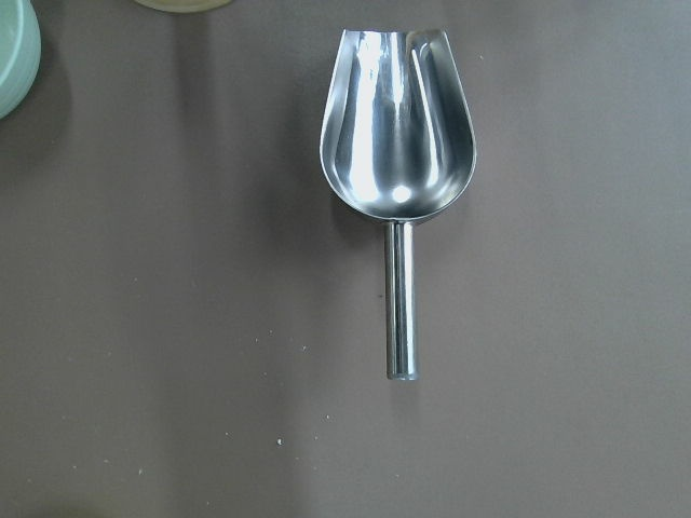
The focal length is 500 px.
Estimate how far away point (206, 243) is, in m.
0.351
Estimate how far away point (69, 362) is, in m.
0.346
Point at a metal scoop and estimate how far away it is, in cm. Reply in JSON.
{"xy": [396, 130], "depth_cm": 33.1}
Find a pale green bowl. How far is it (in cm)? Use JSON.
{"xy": [19, 37], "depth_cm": 30.1}
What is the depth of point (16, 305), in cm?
34.9
